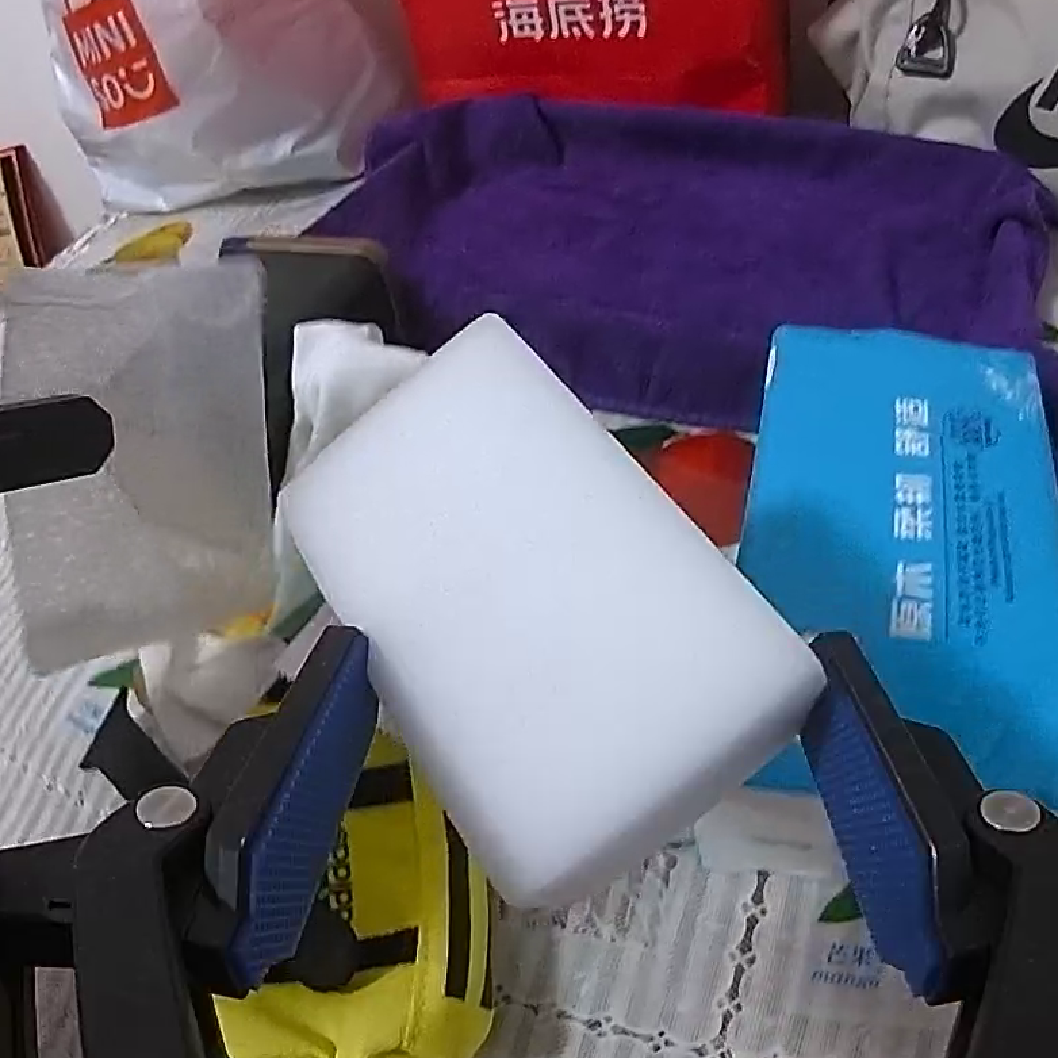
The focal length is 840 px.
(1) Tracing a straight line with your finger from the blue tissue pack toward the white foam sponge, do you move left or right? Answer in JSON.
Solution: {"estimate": "left"}
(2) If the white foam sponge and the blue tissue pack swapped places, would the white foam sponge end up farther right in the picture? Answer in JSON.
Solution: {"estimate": "yes"}
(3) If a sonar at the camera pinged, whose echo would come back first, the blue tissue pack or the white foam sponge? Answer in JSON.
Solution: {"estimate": "the white foam sponge"}
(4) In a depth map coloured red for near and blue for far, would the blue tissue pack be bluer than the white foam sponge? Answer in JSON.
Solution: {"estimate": "yes"}
